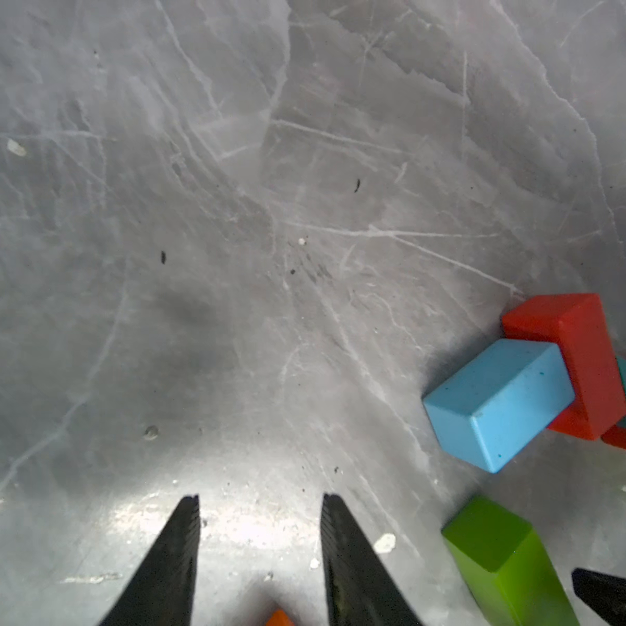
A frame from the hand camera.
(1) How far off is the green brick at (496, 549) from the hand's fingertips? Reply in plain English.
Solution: Distance from the fingertips to the green brick at (496, 549): 12.5 cm.
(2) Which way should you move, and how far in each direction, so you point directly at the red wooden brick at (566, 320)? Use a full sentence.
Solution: The in-plane displacement between the gripper axis and the red wooden brick at (566, 320) amounts to 13.3 cm to the right and 1.4 cm up.
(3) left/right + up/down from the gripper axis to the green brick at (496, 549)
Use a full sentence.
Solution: Aligning the claw with the green brick at (496, 549) in the end effector's frame takes 9.9 cm to the right and 6.9 cm down.
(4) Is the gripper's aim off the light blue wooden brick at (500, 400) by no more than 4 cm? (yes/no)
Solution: no
